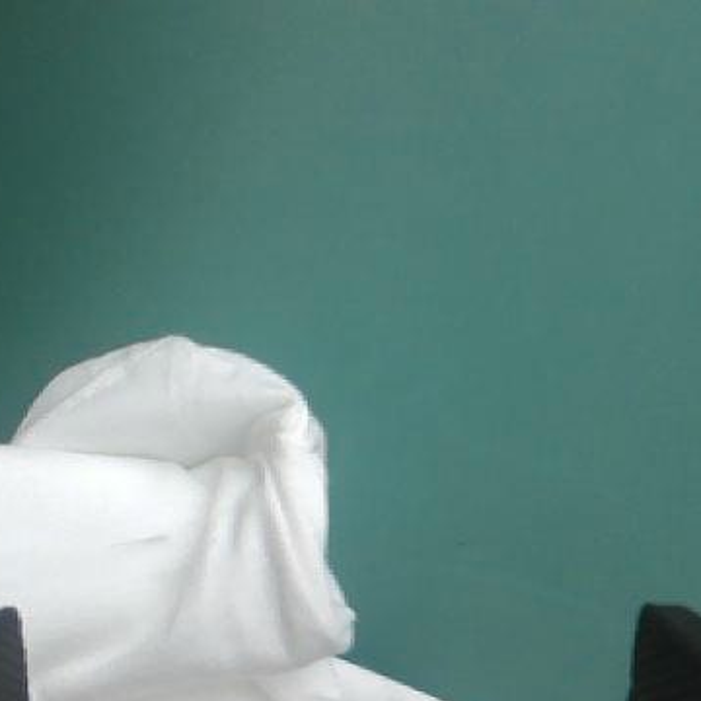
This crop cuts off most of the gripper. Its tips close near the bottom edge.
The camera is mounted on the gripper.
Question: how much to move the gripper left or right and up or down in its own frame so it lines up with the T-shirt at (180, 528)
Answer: left: 3.1 centimeters and down: 2.3 centimeters

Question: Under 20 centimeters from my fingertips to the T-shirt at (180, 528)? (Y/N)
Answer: Y

